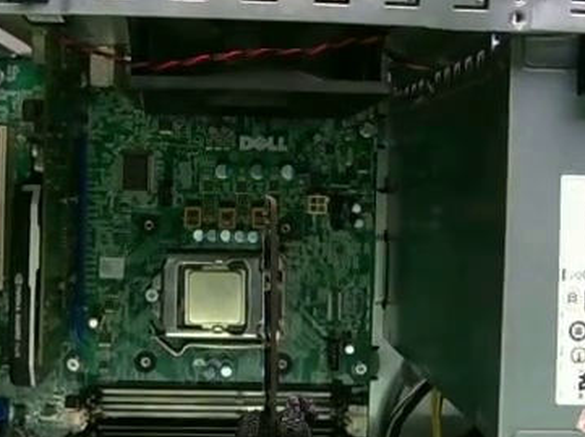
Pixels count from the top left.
Prompt: Give me the width of the square metallic processor near (214, 290), please. (in centimetres) Round it. Leave out the unit.
Response: 3

Prompt: What distance is the motherboard near (96, 222) from the camera at? (in centimetres) Round it. Leave out the unit.
Response: 35

Prompt: Say the depth of the square metallic processor near (214, 290). (in centimetres) Round it. Leave out the unit.
Response: 35

